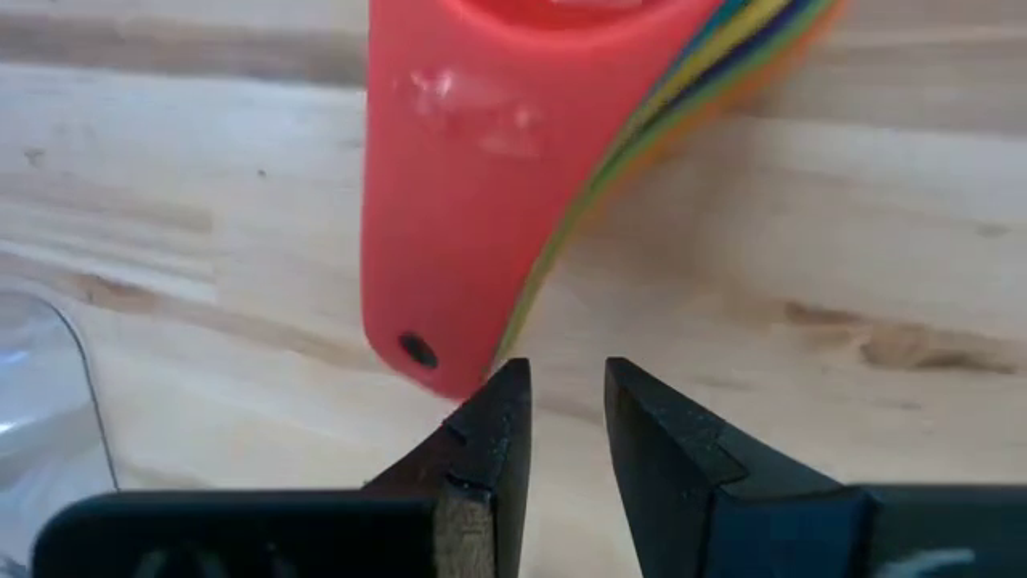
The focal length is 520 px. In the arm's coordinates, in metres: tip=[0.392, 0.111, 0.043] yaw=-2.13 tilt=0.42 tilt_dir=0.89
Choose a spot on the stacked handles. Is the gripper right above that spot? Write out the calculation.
Stacked handles: at (466, 241)
Where the gripper would land: (630, 309)
Error right in the picture ≈ -0.016 m
Error up in the picture ≈ 0.031 m
Picture right, in the arm's axes = (cos(yaw), sin(yaw)) = (cos(-2.13), sin(-2.13)) = (-0.531, -0.848)
Picture up, in the arm's axes = (-sin(yaw), cos(yaw)) = (0.848, -0.531)
Move = error right × picture right + error up × picture up = -0.016 × (-0.531, -0.848) + 0.031 × (0.848, -0.531) = (0.035, -0.003) m
Target = tip + move = (0.392, 0.111) + (0.035, -0.003) = (0.427, 0.108) m
Distance to move = √(0.035² + (-0.003)²) = 0.035 m
Lined up (within 0.02 m)? 0.035 ≥ 0.02, so no
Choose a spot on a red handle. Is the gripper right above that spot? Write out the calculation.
Red handle: at (421, 347)
Where the gripper would land: (630, 309)
Error right in the picture ≈ -0.030 m
Error up in the picture ≈ 0.007 m, ignoring height (the point only appears below the landing spot because of the viewpoint)
Picture right, in the arm's axes = (cos(yaw), sin(yaw)) = (cos(-2.13), sin(-2.13)) = (-0.531, -0.848)
Picture up, in the arm's axes = (-sin(yaw), cos(yaw)) = (0.848, -0.531)
Move = error right × picture right + error up × picture up = -0.030 × (-0.531, -0.848) + 0.007 × (0.848, -0.531) = (0.022, 0.022) m
Target = tip + move = (0.392, 0.111) + (0.022, 0.022) = (0.414, 0.133) m
Distance to move = √(0.022² + 0.022²) = 0.031 m
Lined up (within 0.02 m)? 0.031 ≥ 0.02, so no
